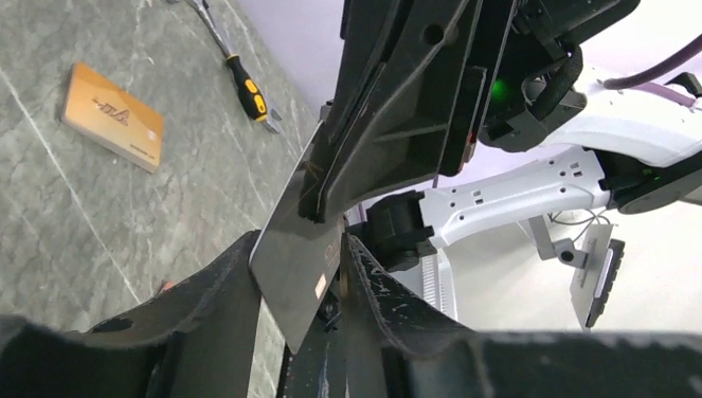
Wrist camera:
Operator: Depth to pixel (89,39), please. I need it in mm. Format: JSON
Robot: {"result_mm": 359}
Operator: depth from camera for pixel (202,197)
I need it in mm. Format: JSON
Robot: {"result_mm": 430}
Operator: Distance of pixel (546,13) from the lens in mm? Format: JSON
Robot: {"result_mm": 247}
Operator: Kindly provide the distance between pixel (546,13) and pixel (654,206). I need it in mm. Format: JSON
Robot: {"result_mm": 349}
